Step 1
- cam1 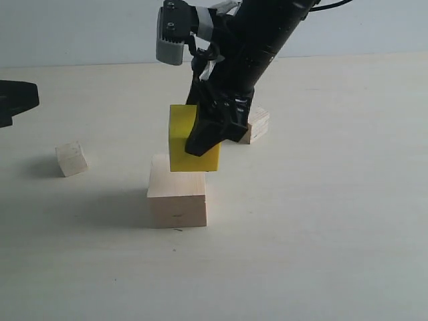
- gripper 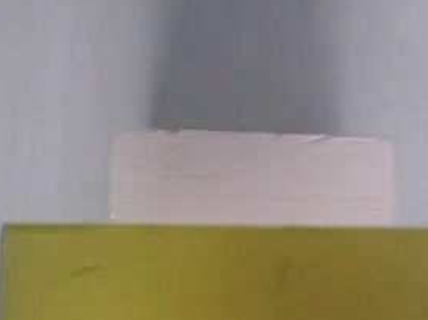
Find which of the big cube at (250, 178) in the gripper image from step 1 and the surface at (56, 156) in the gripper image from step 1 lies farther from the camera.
The surface at (56, 156) in the gripper image from step 1
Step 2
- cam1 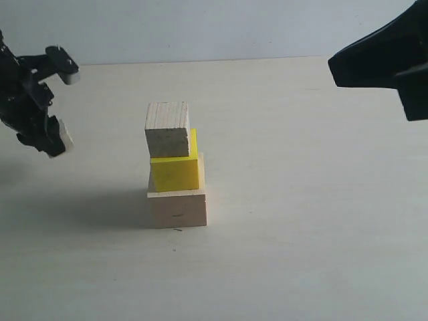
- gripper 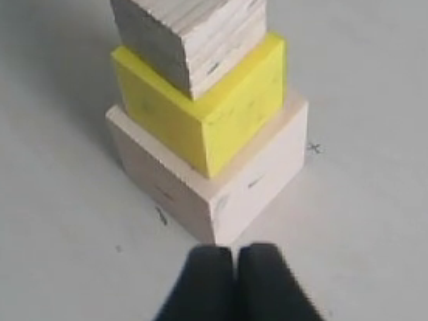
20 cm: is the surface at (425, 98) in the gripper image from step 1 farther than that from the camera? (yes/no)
Yes
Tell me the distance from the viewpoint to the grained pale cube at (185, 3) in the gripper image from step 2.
31.4 cm
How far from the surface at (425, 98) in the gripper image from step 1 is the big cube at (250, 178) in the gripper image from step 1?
11.8 cm
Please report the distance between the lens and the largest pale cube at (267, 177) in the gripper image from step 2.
44.5 cm
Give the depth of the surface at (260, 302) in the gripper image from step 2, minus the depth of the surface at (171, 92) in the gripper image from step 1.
-21.1 cm
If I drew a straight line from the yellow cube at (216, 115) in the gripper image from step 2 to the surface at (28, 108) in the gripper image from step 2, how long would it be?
21.5 cm
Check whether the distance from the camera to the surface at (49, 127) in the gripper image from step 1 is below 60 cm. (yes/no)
Yes
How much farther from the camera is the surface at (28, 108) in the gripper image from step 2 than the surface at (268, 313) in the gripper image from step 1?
42.6 cm
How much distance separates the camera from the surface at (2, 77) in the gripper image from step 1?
31.0 cm
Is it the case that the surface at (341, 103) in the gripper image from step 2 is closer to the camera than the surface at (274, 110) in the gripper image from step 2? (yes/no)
No
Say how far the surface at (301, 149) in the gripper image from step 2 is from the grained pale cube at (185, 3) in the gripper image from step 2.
17.5 cm
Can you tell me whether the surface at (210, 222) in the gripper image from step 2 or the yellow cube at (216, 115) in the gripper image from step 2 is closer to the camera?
The yellow cube at (216, 115) in the gripper image from step 2
